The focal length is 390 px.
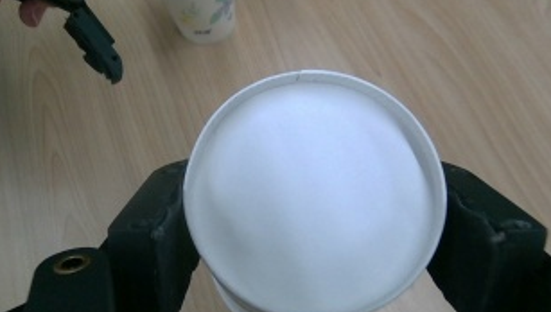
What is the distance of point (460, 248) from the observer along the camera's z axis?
0.078 metres

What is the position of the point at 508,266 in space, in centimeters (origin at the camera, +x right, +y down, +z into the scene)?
(4.1, 2.0, 6.8)

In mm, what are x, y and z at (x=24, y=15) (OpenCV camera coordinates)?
(-131, -74, 204)

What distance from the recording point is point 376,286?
73mm

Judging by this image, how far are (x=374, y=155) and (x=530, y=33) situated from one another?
1.155ft

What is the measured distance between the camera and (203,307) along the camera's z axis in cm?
27.7

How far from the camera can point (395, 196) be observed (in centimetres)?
7.9

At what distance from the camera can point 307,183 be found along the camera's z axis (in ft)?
0.259

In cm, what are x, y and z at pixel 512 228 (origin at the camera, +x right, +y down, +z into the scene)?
(4.2, 1.3, 6.8)

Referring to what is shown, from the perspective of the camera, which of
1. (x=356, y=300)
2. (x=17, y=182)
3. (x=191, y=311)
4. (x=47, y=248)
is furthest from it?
(x=17, y=182)

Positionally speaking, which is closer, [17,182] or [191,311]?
[191,311]

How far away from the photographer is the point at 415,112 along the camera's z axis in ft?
1.063

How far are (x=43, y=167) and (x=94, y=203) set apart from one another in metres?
0.058

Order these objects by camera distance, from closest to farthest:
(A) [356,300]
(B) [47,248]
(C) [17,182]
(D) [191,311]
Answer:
(A) [356,300]
(D) [191,311]
(B) [47,248]
(C) [17,182]

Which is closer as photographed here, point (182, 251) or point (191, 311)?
point (182, 251)

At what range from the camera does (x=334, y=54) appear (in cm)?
34.9

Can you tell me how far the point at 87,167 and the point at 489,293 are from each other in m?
0.319

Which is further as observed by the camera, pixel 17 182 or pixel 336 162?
pixel 17 182

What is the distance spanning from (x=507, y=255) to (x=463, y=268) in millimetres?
11

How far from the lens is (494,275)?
0.069 metres

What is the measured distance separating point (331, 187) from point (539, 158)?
29.8cm

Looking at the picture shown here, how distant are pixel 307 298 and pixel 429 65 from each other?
1.035ft

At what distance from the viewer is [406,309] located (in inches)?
10.59
